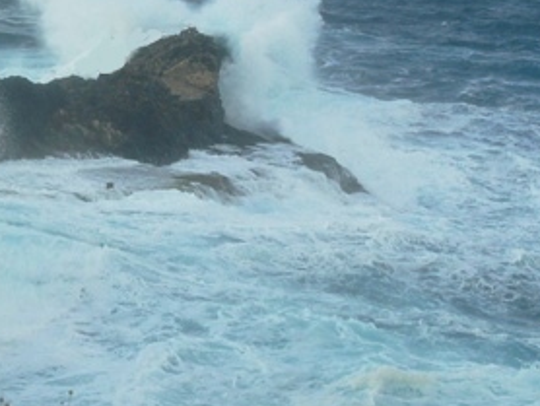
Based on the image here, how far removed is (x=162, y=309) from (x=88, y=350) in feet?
5.13

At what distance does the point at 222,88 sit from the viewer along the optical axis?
25635mm

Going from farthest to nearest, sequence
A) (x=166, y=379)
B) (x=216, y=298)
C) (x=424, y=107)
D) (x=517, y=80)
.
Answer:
(x=517, y=80)
(x=424, y=107)
(x=216, y=298)
(x=166, y=379)

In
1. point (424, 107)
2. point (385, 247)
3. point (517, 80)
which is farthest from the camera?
point (517, 80)

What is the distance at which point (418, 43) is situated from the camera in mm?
40378

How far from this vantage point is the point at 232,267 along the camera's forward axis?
15.8 m

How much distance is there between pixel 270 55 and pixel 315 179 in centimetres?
943

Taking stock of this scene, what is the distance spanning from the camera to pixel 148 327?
44.0 ft

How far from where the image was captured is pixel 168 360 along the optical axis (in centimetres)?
1248

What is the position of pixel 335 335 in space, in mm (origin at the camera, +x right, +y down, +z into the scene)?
(762, 1572, 13909)

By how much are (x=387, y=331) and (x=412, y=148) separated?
35.0 feet

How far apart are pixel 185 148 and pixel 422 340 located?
810 cm

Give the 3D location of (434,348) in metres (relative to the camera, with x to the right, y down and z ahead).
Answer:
(1.96, 1.75, 14.24)

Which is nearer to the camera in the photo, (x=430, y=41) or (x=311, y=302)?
(x=311, y=302)

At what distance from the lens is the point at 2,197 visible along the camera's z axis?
17.3m

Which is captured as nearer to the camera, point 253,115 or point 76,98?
point 76,98

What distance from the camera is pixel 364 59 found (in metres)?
36.0

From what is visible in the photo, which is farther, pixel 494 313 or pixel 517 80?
pixel 517 80

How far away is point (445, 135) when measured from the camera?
2660 cm

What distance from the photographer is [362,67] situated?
113 ft

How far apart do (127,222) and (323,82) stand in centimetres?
1472

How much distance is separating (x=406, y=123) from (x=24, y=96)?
10318 mm

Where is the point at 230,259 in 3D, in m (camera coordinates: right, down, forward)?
(-0.57, 0.79, 16.15)
